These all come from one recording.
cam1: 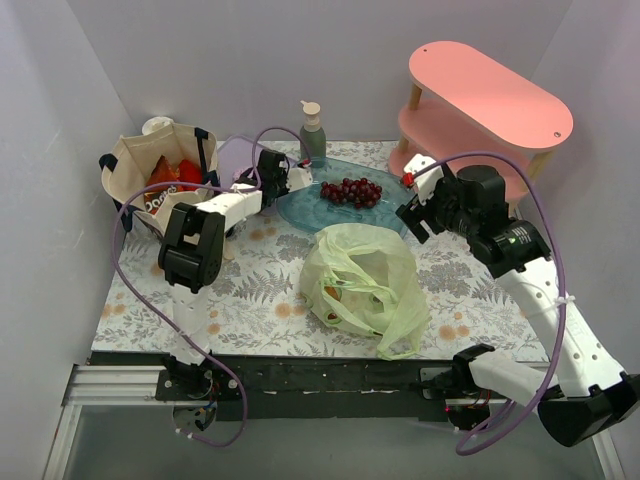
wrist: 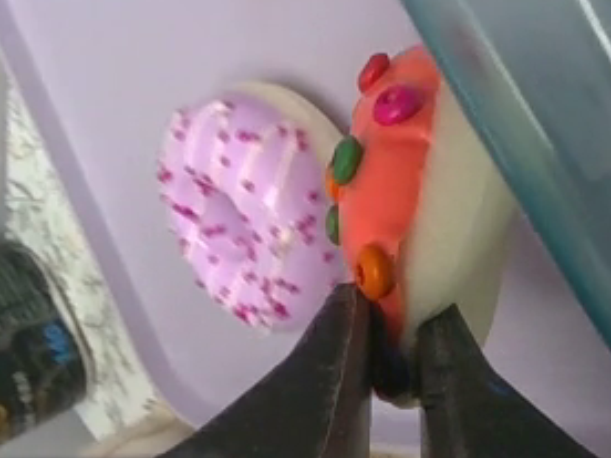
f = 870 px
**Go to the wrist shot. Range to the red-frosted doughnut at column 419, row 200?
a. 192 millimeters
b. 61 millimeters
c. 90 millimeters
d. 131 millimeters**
d.

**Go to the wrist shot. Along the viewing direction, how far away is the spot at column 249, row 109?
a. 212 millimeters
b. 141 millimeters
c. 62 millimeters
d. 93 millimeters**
a.

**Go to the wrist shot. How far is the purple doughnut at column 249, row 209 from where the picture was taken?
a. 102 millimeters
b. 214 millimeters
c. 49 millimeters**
b.

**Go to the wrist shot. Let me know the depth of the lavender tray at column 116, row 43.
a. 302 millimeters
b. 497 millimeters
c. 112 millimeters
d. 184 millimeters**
a.

